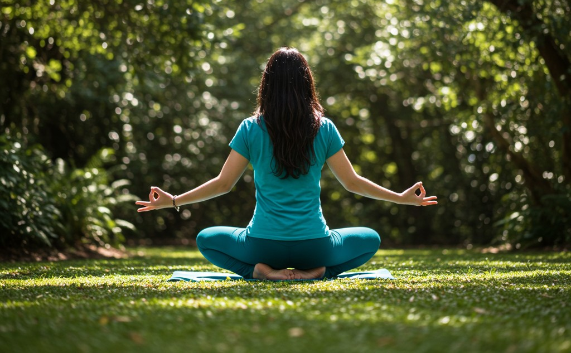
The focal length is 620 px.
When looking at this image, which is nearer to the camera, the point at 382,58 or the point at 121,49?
the point at 121,49

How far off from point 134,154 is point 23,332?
10977 millimetres

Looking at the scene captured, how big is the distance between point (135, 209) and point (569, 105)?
8.11 metres

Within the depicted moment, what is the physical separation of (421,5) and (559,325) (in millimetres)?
8331

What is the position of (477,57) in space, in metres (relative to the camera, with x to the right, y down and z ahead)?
(3.02, -1.88, 9.78)

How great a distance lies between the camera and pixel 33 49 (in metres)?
10.1

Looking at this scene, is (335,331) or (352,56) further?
(352,56)

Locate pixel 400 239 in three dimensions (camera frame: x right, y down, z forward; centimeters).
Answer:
(264, 145, 1430)

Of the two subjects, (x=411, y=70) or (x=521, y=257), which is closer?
(x=521, y=257)

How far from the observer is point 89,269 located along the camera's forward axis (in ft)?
19.0

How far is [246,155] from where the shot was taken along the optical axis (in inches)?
176

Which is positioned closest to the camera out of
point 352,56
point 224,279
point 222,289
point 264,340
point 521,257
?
point 264,340

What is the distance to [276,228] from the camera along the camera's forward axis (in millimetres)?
4348

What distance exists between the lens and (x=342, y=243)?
463 centimetres

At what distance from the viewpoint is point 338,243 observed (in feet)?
15.0

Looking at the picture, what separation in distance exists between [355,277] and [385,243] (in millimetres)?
9526

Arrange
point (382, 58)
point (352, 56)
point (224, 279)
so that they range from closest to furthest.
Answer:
point (224, 279) < point (382, 58) < point (352, 56)

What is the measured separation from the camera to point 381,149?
15.7m

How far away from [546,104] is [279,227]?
6.08 m

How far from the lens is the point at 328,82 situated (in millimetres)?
14859

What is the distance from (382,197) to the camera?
451 centimetres

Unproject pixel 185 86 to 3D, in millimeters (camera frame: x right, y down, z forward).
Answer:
(-2201, -1986, 13688)

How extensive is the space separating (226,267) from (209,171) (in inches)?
378
